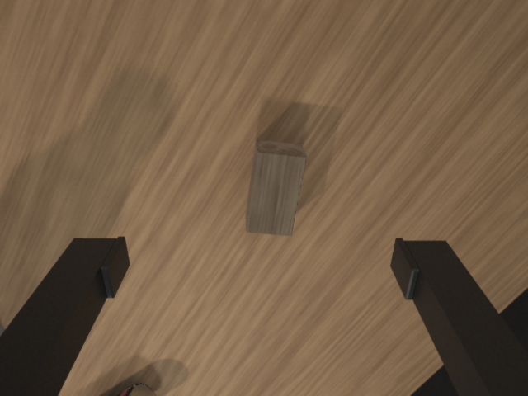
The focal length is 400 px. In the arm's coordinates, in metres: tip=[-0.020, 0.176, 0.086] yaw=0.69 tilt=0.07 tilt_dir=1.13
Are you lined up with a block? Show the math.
Block: pixel (275, 187)
Spot straight below the gripper: (248, 138)
Error right in the picture ≈ 0.014 m
Error up in the picture ≈ -0.023 m
Picture right, in the arm's axes = (cos(yaw), sin(yaw)) = (cos(0.69), sin(0.69)) = (0.771, 0.637)
Picture up, in the arm's axes = (-sin(yaw), cos(yaw)) = (-0.637, 0.771)
Move = error right × picture right + error up × picture up = 0.014 × (0.771, 0.637) + (-0.023) × (-0.637, 0.771) = (0.025, -0.009) m
Target = tip + move = (-0.020, 0.176) + (0.025, -0.009) = (0.005, 0.167) m
Length of the move = √(0.025² + (-0.009)²) = 0.027 m
Lined up (within 0.02 m)? 0.027 ≥ 0.02, so no
